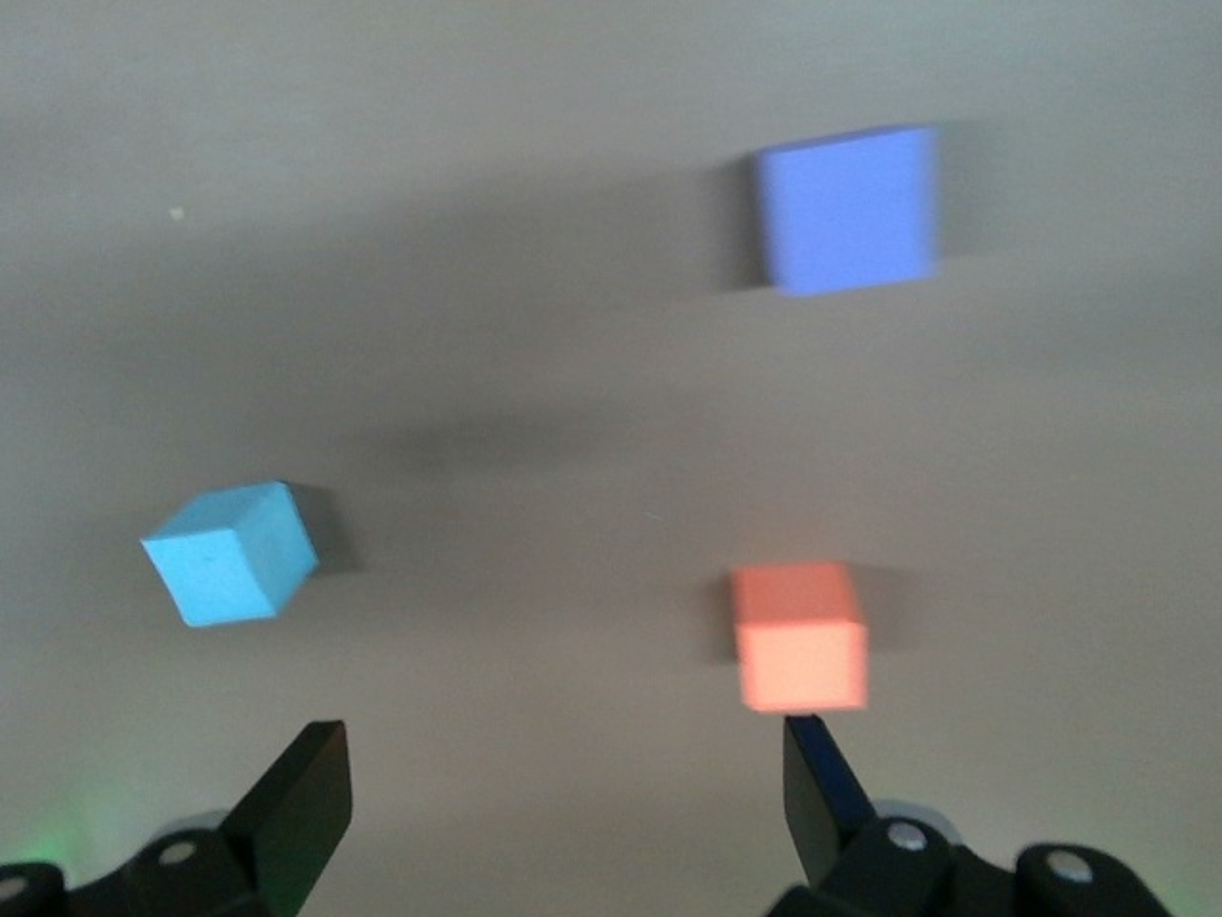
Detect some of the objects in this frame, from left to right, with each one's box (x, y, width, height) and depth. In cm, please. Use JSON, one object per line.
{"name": "blue cube", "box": [141, 481, 176, 146], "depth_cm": 41.8}
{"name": "orange cube", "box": [731, 562, 136, 152], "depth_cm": 40.6}
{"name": "blue cube", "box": [756, 128, 182, 168], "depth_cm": 30.4}

